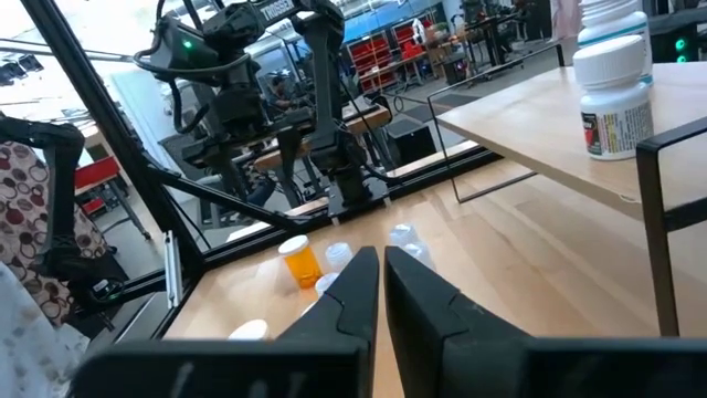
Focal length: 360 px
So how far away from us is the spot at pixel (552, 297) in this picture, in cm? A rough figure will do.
33cm.
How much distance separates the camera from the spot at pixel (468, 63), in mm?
4479mm.
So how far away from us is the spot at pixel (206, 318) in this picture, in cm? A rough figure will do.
55cm.
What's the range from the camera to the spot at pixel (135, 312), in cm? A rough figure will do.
294cm.
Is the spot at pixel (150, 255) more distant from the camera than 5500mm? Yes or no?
No.
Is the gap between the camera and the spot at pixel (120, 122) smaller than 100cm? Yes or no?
Yes.
